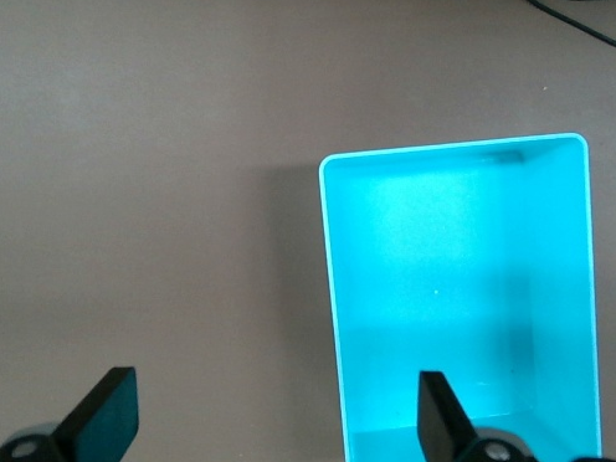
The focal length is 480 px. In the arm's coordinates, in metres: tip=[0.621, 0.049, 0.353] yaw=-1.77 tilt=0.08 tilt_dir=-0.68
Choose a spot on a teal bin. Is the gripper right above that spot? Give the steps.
Teal bin: at (461, 242)
Going straight down, the gripper lands at: (287, 249)
Gap right in the picture ≈ 0.189 m
Gap up in the picture ≈ 0.003 m
Picture right, in the arm's axes = (cos(yaw), sin(yaw)) = (cos(-1.77), sin(-1.77)) = (-0.198, -0.980)
Picture up, in the arm's axes = (-sin(yaw), cos(yaw)) = (0.980, -0.198)
Move = gap right × picture right + gap up × picture up = 0.189 × (-0.198, -0.980) + 0.003 × (0.980, -0.198) = (-0.034, -0.186) m
Goal = tip + move = (0.621, 0.049) + (-0.034, -0.186) = (0.587, -0.137) m
Distance to move = √((-0.034)² + (-0.186)²) = 0.189 m
Lined up (within 0.02 m)? 0.189 ≥ 0.02, so no
